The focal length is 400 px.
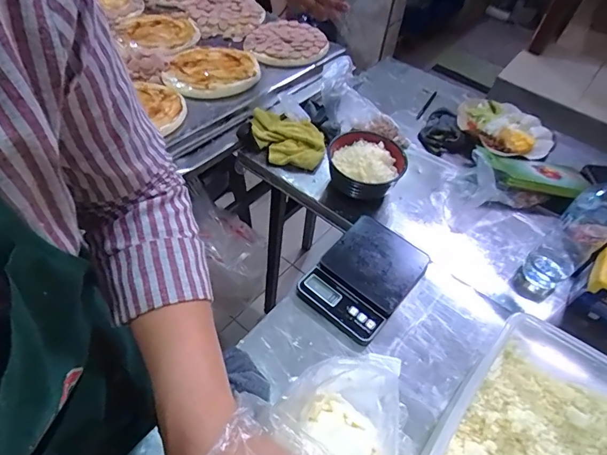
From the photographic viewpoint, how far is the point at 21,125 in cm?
19.7

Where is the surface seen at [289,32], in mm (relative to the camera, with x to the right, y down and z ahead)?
(-33, -465, 967)

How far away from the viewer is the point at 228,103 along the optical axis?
2.673 ft

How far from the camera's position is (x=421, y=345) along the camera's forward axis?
1.848 feet

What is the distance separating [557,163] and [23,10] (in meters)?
0.97

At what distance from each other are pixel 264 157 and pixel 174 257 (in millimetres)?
502

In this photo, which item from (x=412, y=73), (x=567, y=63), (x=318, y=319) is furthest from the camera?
(x=567, y=63)

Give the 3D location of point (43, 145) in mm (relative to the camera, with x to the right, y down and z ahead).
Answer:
(-133, -42, 208)

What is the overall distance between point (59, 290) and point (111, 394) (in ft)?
0.87

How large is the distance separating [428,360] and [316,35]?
76.7 centimetres

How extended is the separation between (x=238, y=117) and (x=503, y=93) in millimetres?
1293

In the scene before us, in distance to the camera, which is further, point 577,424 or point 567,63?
point 567,63

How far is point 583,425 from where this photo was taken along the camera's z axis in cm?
44.3

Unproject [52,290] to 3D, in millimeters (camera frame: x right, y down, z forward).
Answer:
(-155, 39, 249)

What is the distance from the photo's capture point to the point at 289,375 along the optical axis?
0.52m

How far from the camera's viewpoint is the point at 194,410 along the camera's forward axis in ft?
0.89

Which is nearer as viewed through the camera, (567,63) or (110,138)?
(110,138)

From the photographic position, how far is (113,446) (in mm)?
642

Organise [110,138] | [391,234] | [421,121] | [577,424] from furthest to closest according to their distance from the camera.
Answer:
[421,121], [391,234], [577,424], [110,138]

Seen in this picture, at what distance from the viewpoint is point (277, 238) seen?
3.492ft

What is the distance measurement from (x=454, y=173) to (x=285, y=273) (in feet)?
2.75

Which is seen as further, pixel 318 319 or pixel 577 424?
pixel 318 319

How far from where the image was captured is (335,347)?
547 mm
